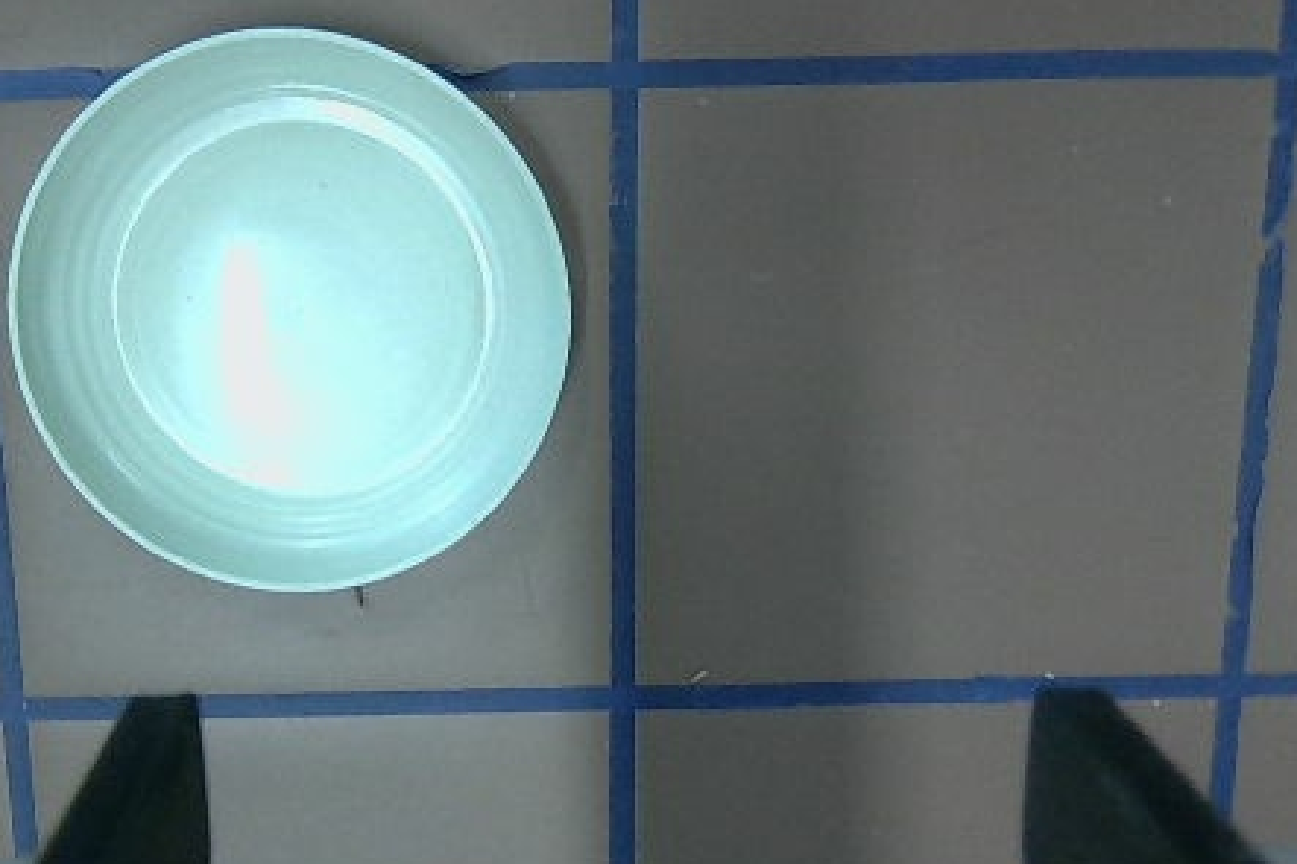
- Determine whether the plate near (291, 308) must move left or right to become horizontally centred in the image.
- right
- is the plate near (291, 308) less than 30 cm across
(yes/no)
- yes
